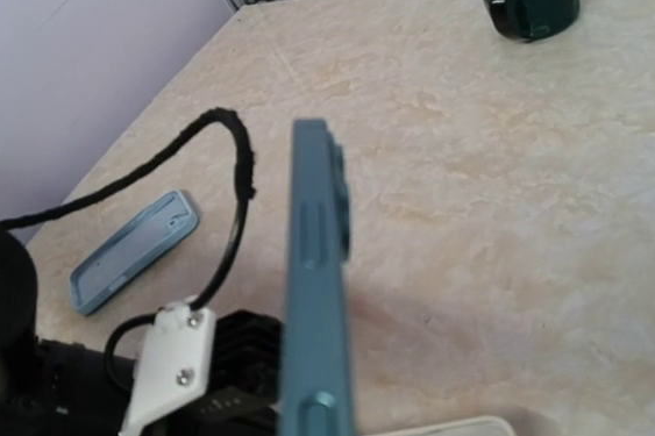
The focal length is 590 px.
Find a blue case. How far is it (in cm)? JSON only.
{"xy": [165, 221], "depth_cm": 58.5}
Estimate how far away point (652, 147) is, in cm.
37.0
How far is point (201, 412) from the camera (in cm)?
23.4
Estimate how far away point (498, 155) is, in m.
0.435
